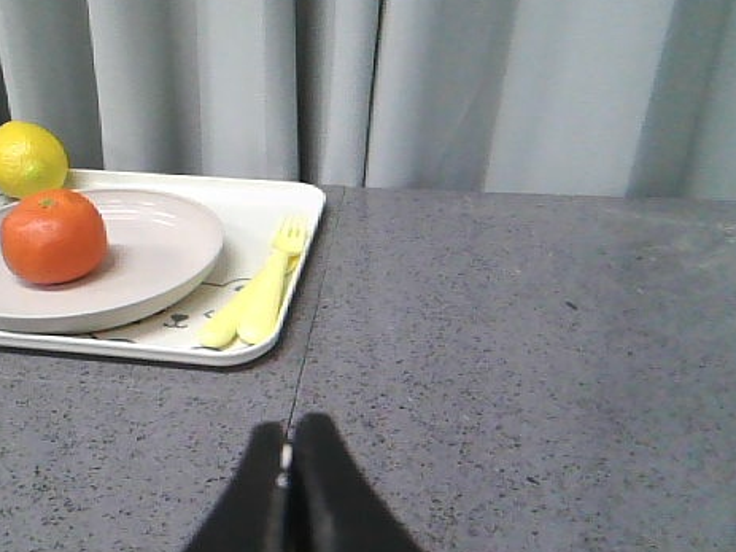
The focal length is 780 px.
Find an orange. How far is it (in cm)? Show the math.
Location: (54, 241)
Endpoints: (2, 249), (104, 223)
Span in the image = √((104 - 2)² + (249 - 223)²) = 105 px
True span ≈ 6.8 cm
Distance = focal length × true span / span in the image = 780 × 6.8 / 105 = 50.5 cm
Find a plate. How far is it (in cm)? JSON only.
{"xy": [167, 237], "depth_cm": 61.7}
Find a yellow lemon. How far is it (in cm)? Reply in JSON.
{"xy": [26, 161], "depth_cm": 64.0}
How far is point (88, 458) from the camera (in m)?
0.40
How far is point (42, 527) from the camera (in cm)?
35.7
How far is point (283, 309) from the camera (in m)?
0.49
